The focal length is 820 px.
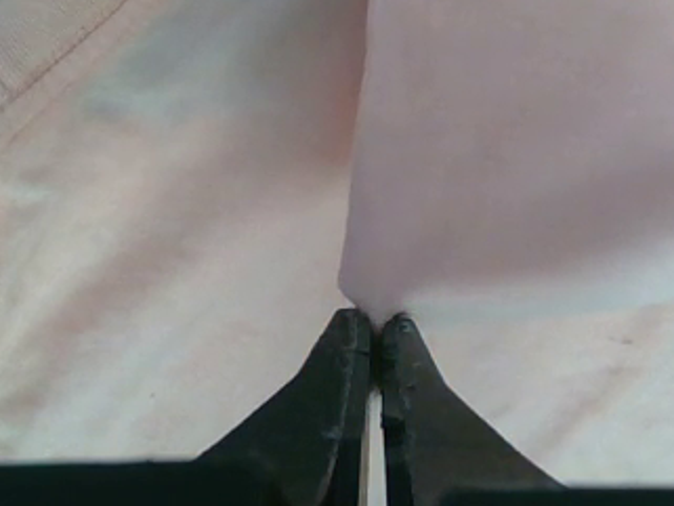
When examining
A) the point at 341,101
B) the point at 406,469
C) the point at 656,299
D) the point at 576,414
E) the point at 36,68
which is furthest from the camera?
the point at 576,414

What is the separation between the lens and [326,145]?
22.9 centimetres

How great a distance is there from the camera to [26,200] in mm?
210

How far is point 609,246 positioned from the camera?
0.737 feet

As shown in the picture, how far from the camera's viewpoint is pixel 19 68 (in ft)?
0.656

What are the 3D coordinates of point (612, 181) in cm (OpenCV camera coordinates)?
(7.6, -2.0, 22.1)

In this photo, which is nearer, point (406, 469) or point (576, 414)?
point (406, 469)

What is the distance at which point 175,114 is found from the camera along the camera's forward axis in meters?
0.216

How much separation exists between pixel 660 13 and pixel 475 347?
0.386 ft

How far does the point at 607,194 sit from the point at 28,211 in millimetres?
153

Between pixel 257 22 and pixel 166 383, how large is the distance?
108 millimetres

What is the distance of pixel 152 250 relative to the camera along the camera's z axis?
22.8cm

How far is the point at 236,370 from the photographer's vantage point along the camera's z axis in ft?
0.825

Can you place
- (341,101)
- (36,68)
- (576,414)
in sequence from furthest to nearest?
(576,414) → (341,101) → (36,68)

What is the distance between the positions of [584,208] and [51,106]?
0.463 feet

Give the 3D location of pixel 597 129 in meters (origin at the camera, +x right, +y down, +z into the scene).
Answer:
(0.071, -0.034, 0.218)

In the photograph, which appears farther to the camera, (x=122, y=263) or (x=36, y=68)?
(x=122, y=263)

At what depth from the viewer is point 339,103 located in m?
0.224

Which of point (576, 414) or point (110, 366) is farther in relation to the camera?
point (576, 414)

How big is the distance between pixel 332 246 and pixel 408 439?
155 mm

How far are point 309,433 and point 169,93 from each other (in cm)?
14.4

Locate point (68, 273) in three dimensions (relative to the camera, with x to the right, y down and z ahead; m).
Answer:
(-0.071, 0.005, 0.222)

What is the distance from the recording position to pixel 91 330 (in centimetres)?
23.1
